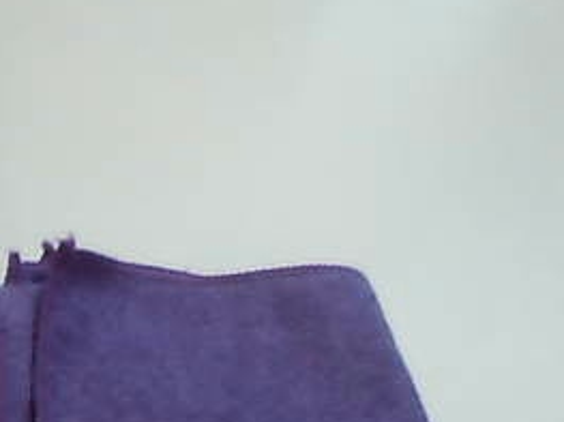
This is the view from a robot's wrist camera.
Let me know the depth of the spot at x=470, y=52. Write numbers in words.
Twenty-five inches.
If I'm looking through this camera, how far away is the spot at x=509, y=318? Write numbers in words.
Eighteen inches.
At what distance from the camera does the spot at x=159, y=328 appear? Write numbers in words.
Thirteen inches.
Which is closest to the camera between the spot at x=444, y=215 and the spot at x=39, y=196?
The spot at x=39, y=196.
